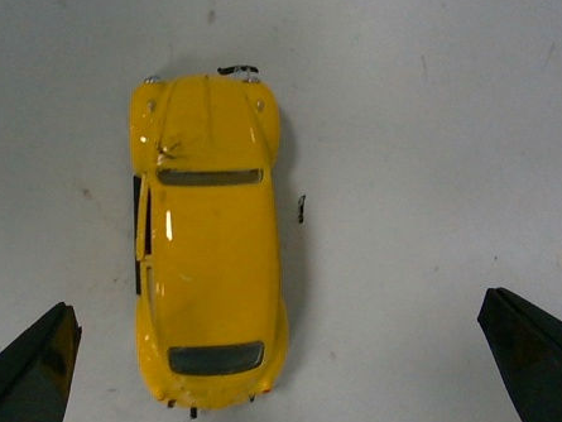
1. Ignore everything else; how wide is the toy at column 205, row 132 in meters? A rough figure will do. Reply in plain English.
Roughly 0.04m.
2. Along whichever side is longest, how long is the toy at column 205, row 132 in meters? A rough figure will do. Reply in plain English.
It comes to about 0.09m.
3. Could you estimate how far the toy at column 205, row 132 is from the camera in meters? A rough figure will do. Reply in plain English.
Estimated at 0.14m.
